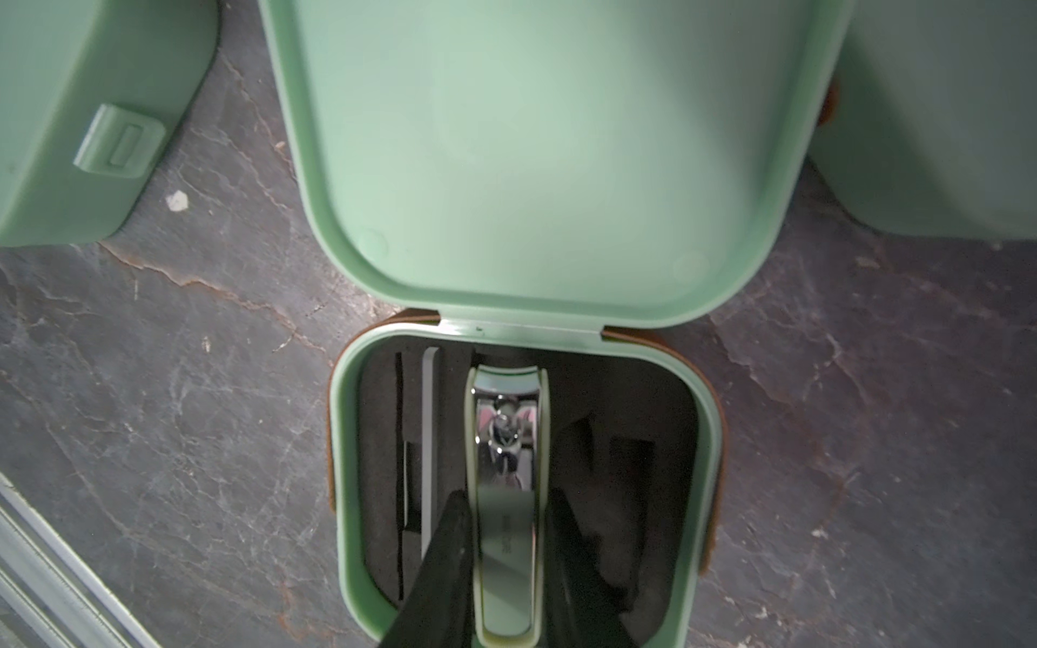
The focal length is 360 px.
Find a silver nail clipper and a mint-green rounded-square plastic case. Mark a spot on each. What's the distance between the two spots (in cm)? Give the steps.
Silver nail clipper: at (505, 395), depth: about 8.8 cm
Mint-green rounded-square plastic case: at (549, 160), depth: about 7.6 cm
Difference across the image: about 4.9 cm
Depth difference = 8.8 - 7.6 = 1.2 cm
Distance = sqrt(difference across the image^2 + depth difference^2) = sqrt(4.9^2 + 1.2^2) = 5.0 cm
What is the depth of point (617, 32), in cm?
6.8
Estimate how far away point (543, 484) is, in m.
0.09
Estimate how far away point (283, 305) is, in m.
0.12
